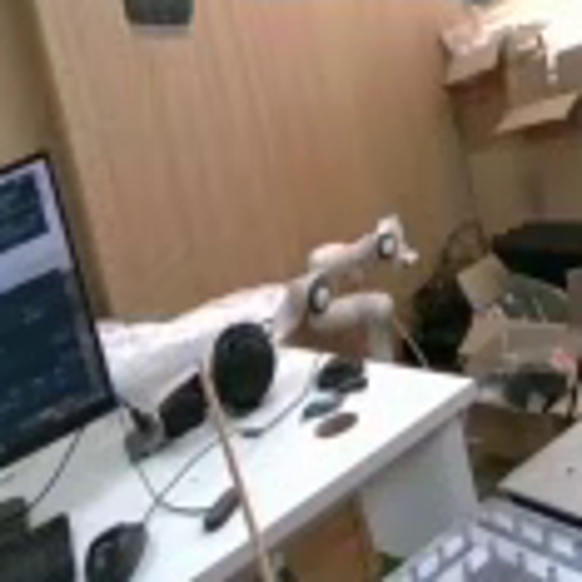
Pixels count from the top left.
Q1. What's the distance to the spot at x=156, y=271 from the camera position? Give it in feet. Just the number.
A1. 9.0

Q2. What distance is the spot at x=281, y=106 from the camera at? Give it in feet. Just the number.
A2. 10.2

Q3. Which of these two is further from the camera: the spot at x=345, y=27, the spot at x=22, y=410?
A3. spot at x=345, y=27

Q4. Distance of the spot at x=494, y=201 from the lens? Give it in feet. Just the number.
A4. 11.1

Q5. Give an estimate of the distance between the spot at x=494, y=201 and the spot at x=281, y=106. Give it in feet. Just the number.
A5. 3.6

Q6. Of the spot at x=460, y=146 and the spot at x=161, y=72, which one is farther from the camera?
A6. spot at x=460, y=146

